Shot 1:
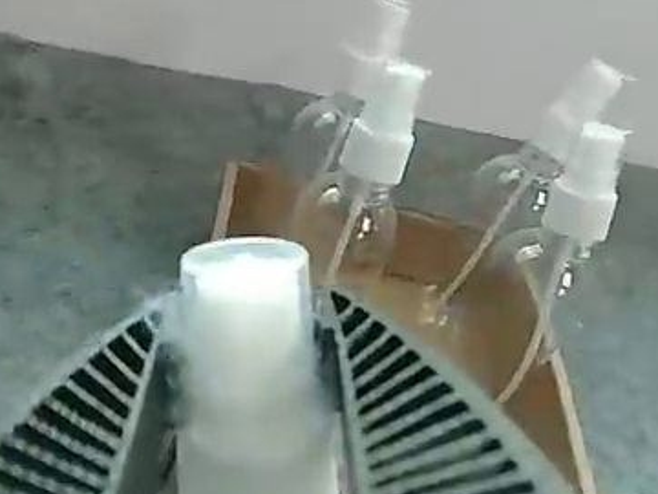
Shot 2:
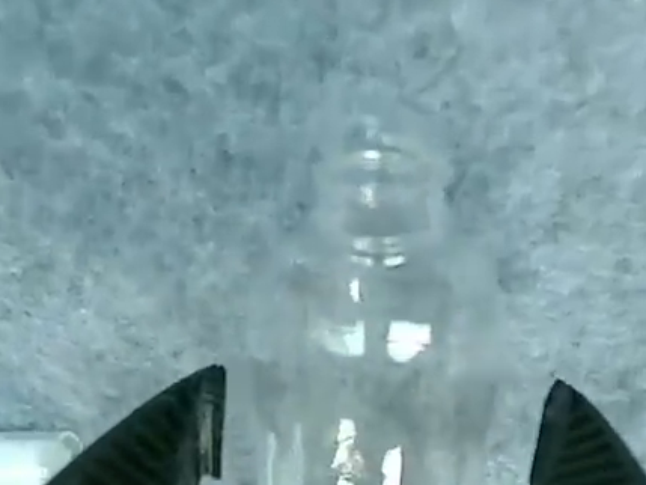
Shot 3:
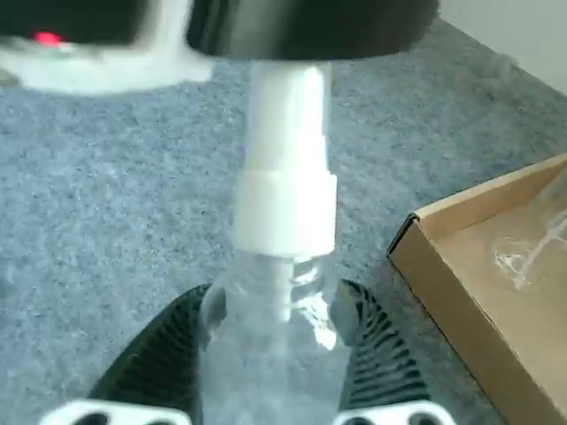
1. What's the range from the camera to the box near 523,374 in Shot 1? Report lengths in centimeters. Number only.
35.3
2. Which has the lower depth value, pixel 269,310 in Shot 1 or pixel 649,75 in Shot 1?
pixel 269,310 in Shot 1
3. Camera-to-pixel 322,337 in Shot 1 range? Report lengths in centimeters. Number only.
12.4
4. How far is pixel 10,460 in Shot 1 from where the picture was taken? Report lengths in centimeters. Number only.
9.1
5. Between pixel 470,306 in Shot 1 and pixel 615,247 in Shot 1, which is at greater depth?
pixel 615,247 in Shot 1
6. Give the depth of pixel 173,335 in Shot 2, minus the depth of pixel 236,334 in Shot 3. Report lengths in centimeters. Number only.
3.7
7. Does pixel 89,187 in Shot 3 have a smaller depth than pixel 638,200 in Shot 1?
yes
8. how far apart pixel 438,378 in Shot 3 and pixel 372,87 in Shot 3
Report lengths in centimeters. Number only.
23.8
